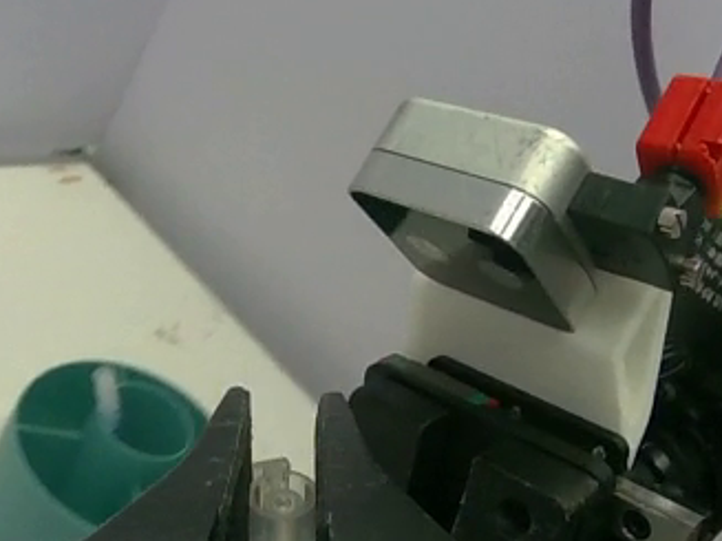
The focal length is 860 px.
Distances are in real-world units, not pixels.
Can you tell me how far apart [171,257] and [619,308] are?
782 millimetres

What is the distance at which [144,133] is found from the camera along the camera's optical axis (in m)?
0.984

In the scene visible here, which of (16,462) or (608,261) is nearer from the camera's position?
(608,261)

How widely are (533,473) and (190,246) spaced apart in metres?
0.838

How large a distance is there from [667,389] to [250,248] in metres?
0.727

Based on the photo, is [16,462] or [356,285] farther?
[356,285]

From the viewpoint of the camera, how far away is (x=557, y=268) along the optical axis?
6.03 inches

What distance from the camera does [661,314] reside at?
0.168 meters

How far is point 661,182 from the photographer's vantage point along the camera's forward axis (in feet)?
0.492

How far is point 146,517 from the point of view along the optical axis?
3.63 inches

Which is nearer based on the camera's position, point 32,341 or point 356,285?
point 32,341

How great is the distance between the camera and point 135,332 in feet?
2.542

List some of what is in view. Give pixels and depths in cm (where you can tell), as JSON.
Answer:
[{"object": "teal divided cup", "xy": [91, 442], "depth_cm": 50.1}, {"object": "clear cap", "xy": [279, 539]}]

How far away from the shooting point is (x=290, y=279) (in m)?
0.899

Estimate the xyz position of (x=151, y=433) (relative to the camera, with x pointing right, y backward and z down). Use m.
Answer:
(-0.135, -0.546, 0.105)

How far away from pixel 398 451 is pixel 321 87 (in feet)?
2.359

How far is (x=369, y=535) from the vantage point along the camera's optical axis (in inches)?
3.39

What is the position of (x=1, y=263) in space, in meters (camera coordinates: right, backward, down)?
(-0.317, -0.747, -0.006)
